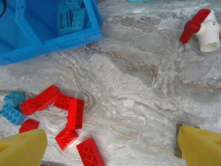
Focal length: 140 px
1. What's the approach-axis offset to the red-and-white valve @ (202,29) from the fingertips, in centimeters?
20.4cm
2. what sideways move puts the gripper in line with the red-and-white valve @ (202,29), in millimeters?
right: 174mm
